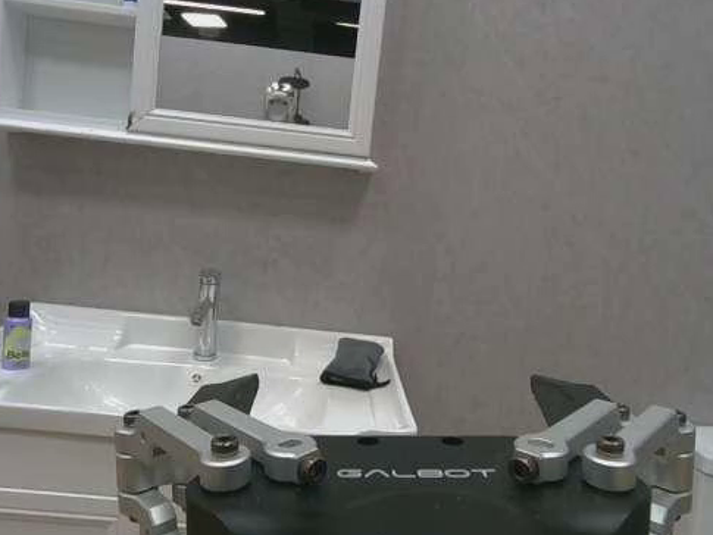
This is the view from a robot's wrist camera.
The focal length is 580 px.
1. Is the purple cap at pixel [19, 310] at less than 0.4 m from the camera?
No.
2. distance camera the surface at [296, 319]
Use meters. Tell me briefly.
About 1.28 m.
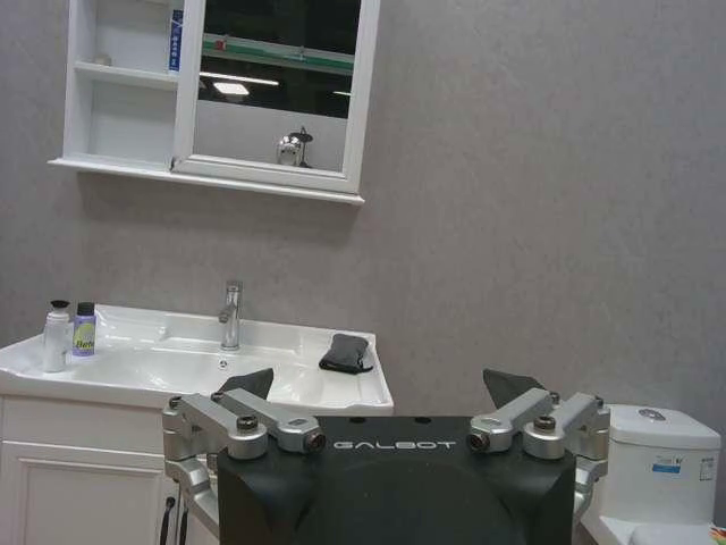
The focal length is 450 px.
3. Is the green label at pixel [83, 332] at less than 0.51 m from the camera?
No.
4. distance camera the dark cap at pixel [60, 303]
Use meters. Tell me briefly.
About 0.88 m.
